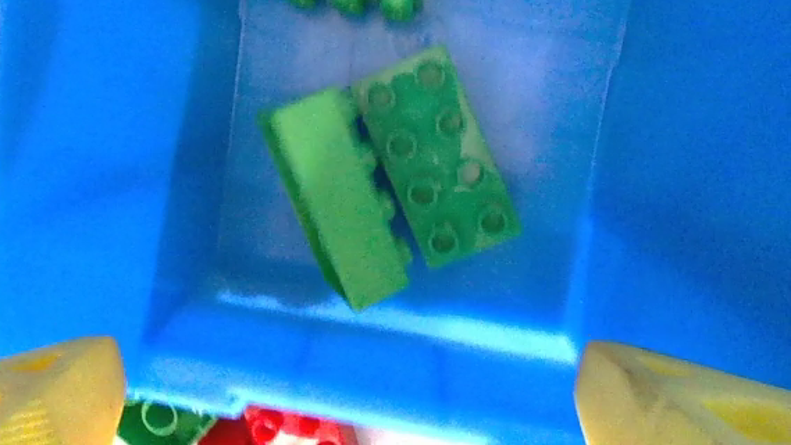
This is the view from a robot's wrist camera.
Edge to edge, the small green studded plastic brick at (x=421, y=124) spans 0.030 m.
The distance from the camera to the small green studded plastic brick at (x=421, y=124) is 0.164 m.
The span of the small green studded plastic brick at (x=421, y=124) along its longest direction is 0.061 m.
